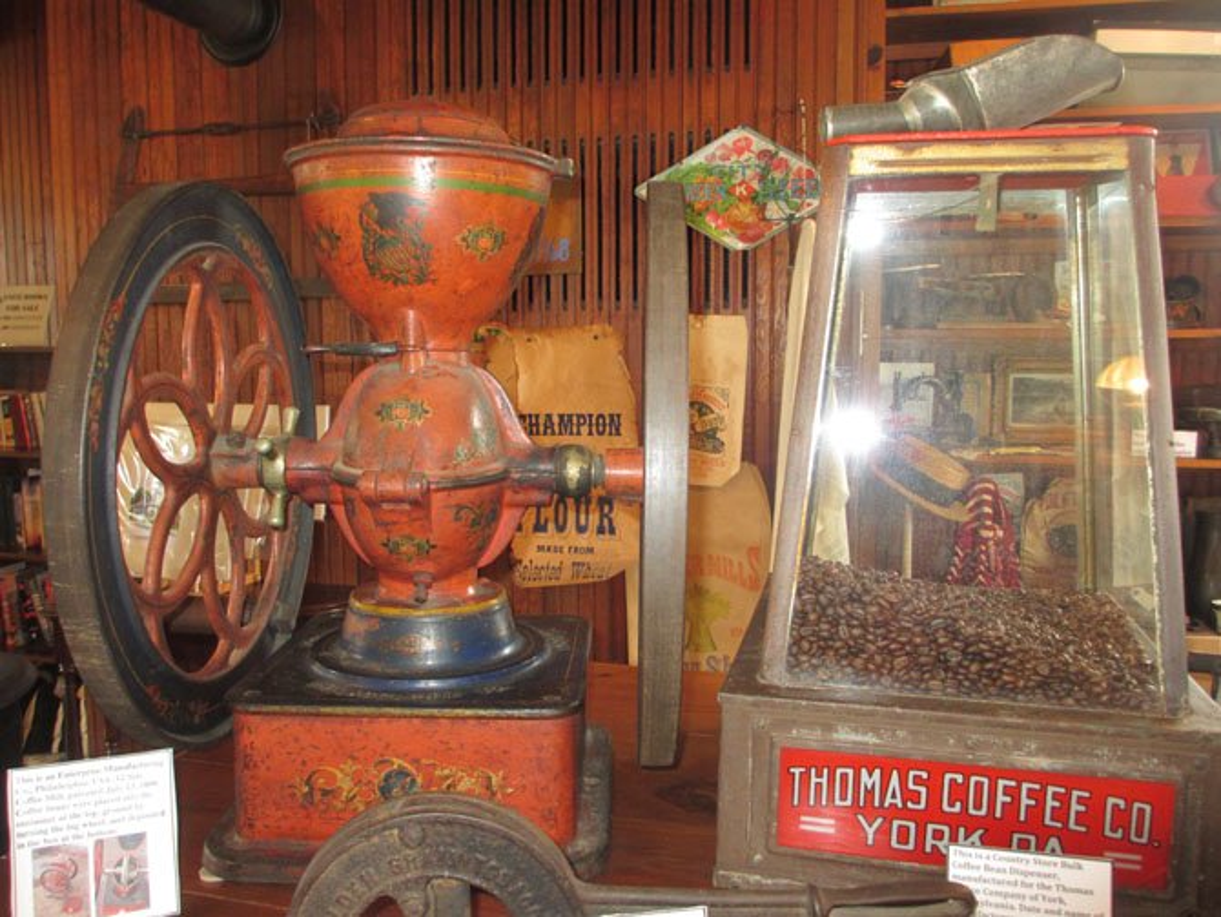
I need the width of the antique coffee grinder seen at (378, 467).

51.2 cm or so.

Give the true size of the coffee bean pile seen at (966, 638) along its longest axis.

Roughly 28.1 cm at its longest.

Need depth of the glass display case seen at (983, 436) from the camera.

117.0 cm.

